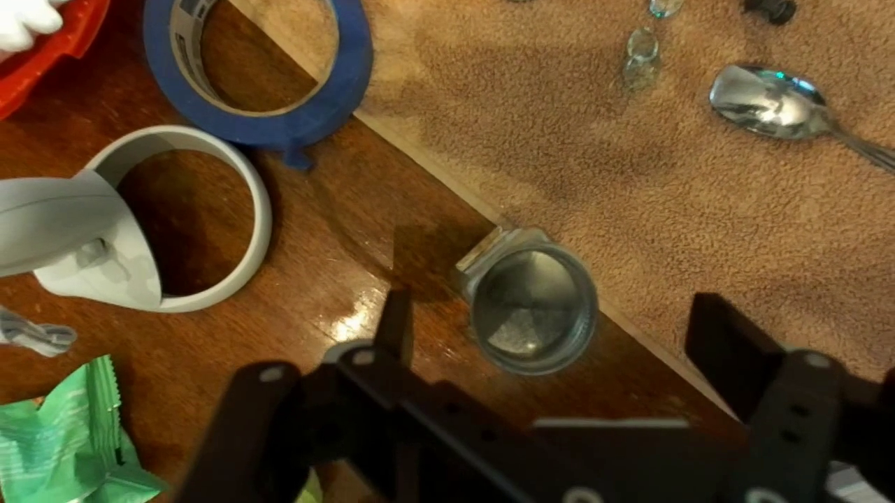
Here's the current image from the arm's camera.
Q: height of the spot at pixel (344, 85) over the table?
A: 1.1 in
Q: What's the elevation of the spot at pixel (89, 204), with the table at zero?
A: 3.1 in
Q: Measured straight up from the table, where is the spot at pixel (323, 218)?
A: 0.0 in
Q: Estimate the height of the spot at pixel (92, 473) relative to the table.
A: 1.3 in
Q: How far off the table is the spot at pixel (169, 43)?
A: 1.0 in
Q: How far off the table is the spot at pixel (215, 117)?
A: 1.1 in
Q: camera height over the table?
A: 11.2 in
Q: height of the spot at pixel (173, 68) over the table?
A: 1.0 in
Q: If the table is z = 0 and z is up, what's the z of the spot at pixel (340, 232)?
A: 0.0 in
